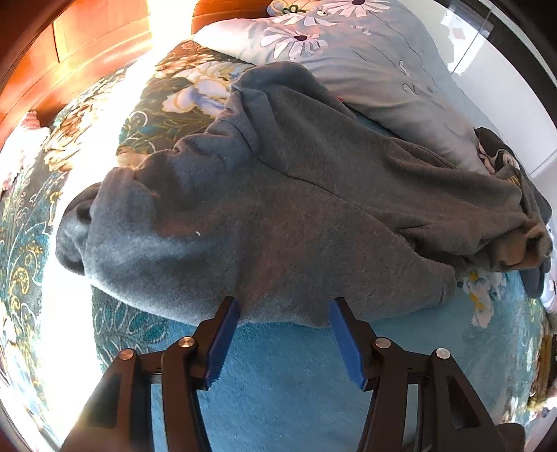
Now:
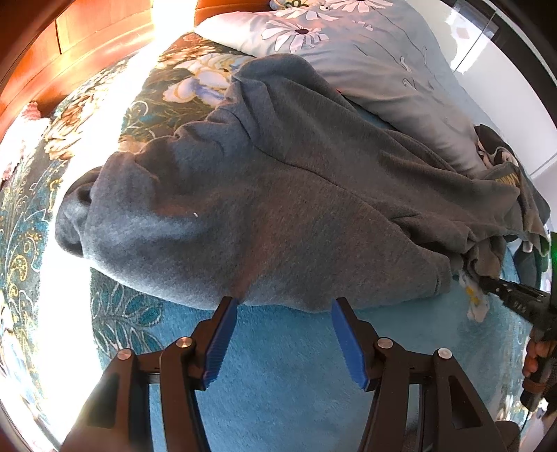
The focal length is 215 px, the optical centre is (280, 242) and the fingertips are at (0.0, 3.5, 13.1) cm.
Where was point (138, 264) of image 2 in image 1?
[142, 285]
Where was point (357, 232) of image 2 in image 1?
[362, 246]
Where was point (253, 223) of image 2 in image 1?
[257, 240]
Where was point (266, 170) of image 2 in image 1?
[269, 184]
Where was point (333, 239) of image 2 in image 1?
[338, 253]
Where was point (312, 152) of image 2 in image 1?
[315, 163]
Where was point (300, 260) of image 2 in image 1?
[305, 278]
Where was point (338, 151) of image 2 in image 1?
[342, 161]
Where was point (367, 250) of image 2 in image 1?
[372, 264]
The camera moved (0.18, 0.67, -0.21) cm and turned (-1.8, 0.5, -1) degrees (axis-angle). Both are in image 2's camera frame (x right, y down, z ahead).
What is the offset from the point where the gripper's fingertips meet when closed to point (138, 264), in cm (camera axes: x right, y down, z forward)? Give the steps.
Match in image 1: (142, 285)
Lens distortion: too large to triangulate
Depth ~ 10.8 cm
Right of the camera ~ -8.5 cm
Down from the camera ~ 1.3 cm
From the fingertips = (right, down, depth) - fingertips = (-8.5, 1.3, 10.8) - (0.0, 3.5, 13.1) = (-8.5, -2.2, -2.3) cm
If I closed now, would that point be between the fingertips? no
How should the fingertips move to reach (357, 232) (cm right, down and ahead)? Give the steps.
Match in image 1: (362, 246)
Lens distortion: small
Without the rotation = (362, 246) rotated by (1.8, -0.5, 1) degrees = (360, 241)
Parallax in y = 241 - 232 = 9 px, too small to triangulate
Depth ~ 14.9 cm
Right of the camera ~ 5.5 cm
Down from the camera ~ -0.7 cm
From the fingertips = (right, down, depth) - fingertips = (5.5, -0.7, 14.9) - (0.0, 3.5, 13.1) = (5.5, -4.2, 1.8) cm
If I closed now, would that point be between the fingertips? no
